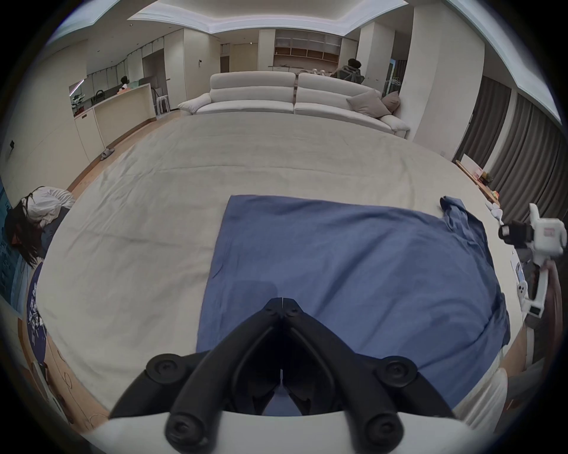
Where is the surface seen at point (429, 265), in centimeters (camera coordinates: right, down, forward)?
(24.9, 6.5, 21.2)

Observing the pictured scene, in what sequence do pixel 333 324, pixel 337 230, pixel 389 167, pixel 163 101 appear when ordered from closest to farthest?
pixel 333 324 → pixel 337 230 → pixel 389 167 → pixel 163 101

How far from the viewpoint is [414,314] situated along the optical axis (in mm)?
165

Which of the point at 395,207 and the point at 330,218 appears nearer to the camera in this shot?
the point at 330,218

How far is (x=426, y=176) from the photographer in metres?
0.444

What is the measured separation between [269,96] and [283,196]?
2173 mm

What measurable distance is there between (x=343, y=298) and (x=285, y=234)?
0.372ft

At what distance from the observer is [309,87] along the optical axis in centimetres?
163.4

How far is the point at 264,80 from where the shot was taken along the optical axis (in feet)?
5.252

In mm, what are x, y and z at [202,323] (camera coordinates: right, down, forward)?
(-90, 106, 152)

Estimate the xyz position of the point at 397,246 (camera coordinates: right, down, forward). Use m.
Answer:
(0.182, 0.030, 0.231)

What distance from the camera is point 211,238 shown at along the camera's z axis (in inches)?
8.89

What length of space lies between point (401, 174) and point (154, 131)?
42.75 inches

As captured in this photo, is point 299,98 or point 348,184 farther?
point 299,98

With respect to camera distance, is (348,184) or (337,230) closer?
(337,230)

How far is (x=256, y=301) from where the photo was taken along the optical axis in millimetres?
175

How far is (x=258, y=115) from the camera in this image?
67.2 cm

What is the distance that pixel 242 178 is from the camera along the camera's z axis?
0.320m

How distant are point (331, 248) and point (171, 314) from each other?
223 millimetres

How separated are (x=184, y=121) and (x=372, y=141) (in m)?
0.899

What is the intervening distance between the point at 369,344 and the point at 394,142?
2.883 feet

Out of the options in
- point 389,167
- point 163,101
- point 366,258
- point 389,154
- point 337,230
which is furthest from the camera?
point 163,101

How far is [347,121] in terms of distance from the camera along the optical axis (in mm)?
1455
